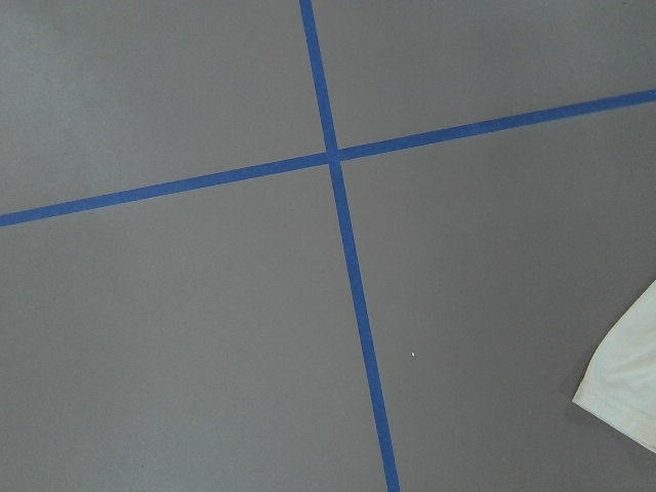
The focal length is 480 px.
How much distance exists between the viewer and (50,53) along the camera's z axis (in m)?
0.419

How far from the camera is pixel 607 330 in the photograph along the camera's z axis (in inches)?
15.14

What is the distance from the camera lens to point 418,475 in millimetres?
390

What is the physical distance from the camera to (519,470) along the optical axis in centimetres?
38.5

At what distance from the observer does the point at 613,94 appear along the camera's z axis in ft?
1.283

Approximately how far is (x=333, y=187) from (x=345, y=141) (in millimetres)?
40

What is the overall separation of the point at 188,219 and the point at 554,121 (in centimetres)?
31.7

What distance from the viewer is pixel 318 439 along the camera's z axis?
39.5 centimetres

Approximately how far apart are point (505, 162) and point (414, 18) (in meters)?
0.144

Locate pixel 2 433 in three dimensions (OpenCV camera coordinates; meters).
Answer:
(-0.283, 0.160, 0.411)

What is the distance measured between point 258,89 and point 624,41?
307 millimetres

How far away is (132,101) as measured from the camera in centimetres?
41.3

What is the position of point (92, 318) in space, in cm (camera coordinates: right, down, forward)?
(-20.3, 6.0, 41.0)

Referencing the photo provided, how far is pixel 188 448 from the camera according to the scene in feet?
1.316

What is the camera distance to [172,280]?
407mm

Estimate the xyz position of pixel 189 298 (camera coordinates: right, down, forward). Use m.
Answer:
(-0.118, 0.042, 0.405)

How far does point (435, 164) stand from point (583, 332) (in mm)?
182

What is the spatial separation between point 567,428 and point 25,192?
1.637ft
